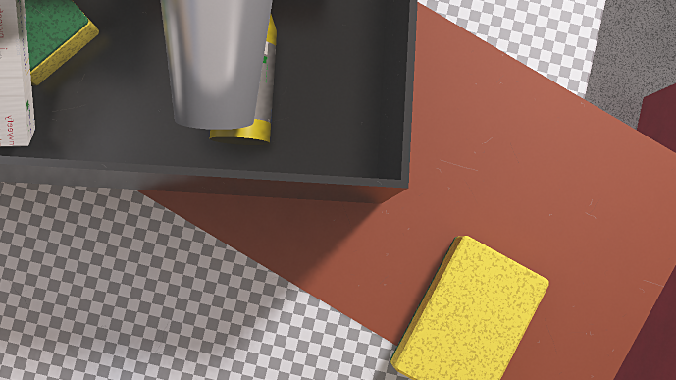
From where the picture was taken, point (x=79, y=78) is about 644 mm away.
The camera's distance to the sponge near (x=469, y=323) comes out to 609 mm.
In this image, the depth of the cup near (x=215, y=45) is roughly 528 mm.
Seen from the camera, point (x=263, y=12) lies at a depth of 540 mm.
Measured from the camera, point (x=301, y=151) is 647 mm away.
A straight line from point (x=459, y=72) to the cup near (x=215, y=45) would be 222 mm long.
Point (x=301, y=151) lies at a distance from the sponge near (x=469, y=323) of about 184 mm.
